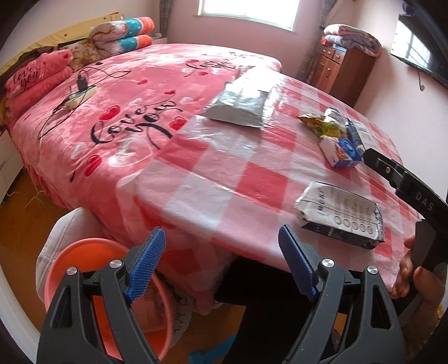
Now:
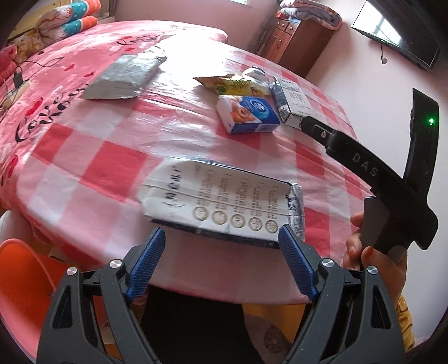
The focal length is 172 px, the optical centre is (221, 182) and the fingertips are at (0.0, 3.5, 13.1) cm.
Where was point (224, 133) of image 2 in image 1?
[329, 166]
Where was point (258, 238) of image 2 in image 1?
[364, 236]
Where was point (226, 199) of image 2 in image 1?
[348, 212]
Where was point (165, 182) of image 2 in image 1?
[316, 198]
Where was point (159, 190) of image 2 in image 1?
[314, 204]
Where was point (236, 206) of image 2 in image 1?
[352, 216]
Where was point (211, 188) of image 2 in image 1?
[340, 204]
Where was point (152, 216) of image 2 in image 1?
[312, 221]
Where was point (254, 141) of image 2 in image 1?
[346, 173]
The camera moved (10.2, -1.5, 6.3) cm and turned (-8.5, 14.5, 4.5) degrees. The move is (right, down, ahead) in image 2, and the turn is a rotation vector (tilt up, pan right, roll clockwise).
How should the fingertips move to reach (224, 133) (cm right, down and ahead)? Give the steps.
Same point in image 1: (329, 166)
Lens distortion: too large to triangulate
Depth ≈ 20.1 cm
Right of the camera ≈ 0.4 cm
Down from the camera ≈ -5.9 cm
Offset = (right, down, depth) - fingertips = (0.4, -5.9, 20.1) - (0.0, 3.5, 13.1) = (0.4, -9.4, 7.0) cm
Is that point where the fingertips would close? no
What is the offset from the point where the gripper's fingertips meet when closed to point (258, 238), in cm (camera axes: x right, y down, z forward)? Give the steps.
Same point in image 1: (364, 236)
Lens distortion: too large to triangulate
Depth ≈ 12.2 cm
Right of the camera ≈ 2.8 cm
Down from the camera ≈ 4.1 cm
Offset = (right, down, depth) - fingertips = (2.8, 4.1, 12.2) - (0.0, 3.5, 13.1) = (2.8, 0.6, -0.9) cm
Is that point where the fingertips would close? maybe
